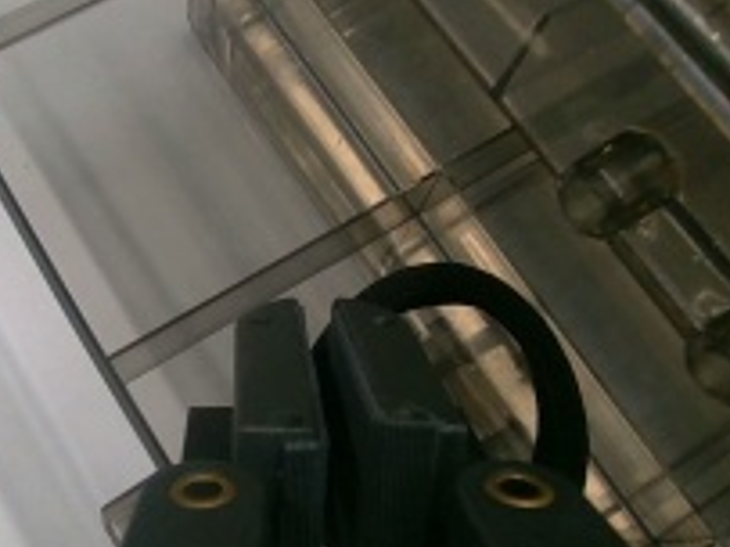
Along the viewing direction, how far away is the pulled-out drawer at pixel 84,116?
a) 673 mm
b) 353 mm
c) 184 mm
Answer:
c)
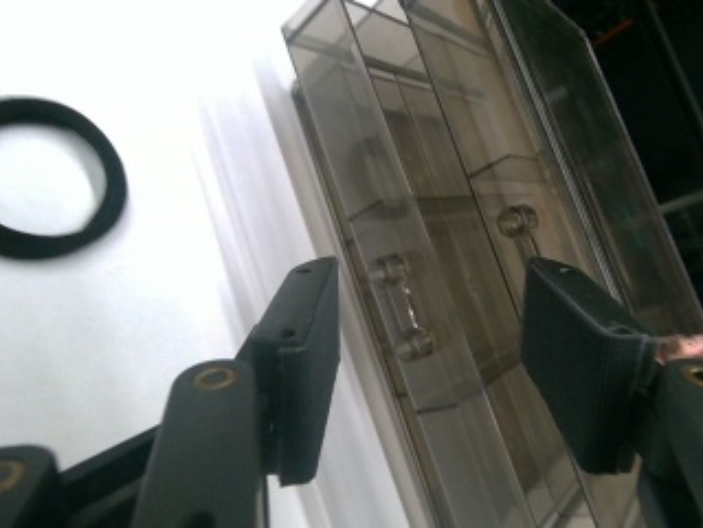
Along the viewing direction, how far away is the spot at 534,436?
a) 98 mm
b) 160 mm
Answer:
b)
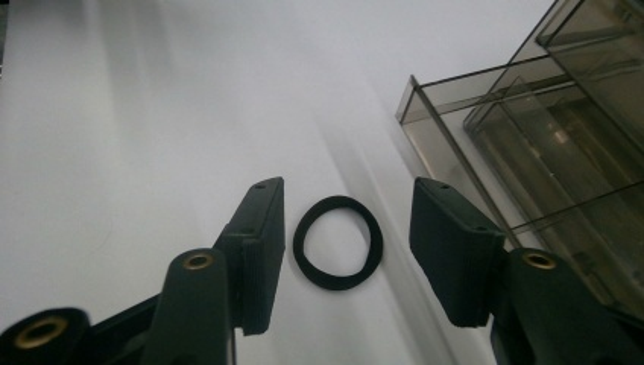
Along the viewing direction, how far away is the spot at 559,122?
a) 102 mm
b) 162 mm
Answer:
b)
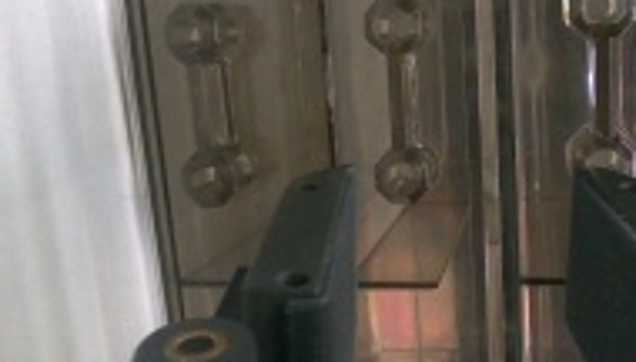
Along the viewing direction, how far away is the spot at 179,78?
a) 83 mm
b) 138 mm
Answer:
b)
